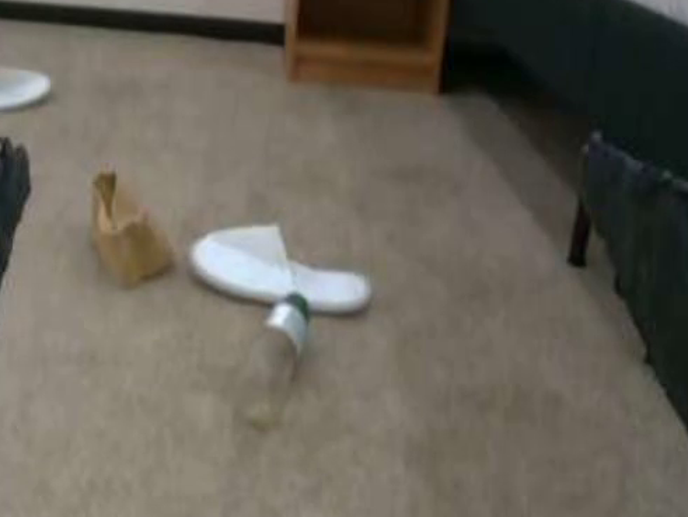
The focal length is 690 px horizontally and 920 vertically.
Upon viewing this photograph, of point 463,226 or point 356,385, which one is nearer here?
point 356,385

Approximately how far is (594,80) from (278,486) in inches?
28.70

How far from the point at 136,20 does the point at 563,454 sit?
5.203 feet

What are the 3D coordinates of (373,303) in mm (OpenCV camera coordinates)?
(39, 46, 1009)

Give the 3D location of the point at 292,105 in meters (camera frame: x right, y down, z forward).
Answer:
(-0.128, -0.278, 1.624)

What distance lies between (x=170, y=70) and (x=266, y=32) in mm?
397

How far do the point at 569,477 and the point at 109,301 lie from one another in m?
0.587

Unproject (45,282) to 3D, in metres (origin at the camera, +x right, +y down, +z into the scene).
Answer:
(-0.420, 0.026, 0.917)

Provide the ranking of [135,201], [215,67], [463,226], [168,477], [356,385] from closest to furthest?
[168,477], [356,385], [135,201], [463,226], [215,67]

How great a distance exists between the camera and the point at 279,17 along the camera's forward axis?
2000 millimetres

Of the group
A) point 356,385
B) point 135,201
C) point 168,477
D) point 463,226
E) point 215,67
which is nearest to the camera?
point 168,477

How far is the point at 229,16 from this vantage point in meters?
1.977

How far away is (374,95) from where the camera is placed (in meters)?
1.746

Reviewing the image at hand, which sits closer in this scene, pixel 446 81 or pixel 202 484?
pixel 202 484

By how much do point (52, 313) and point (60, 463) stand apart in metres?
0.233

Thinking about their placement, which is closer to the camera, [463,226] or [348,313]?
[348,313]

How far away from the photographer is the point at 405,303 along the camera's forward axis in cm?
102.2

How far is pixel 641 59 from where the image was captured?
988 mm

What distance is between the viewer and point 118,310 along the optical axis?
90.0 centimetres

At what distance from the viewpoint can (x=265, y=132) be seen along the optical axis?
4.798 feet

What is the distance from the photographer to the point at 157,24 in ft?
6.438

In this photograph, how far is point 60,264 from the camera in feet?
3.150

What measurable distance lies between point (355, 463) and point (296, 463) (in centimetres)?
6.4
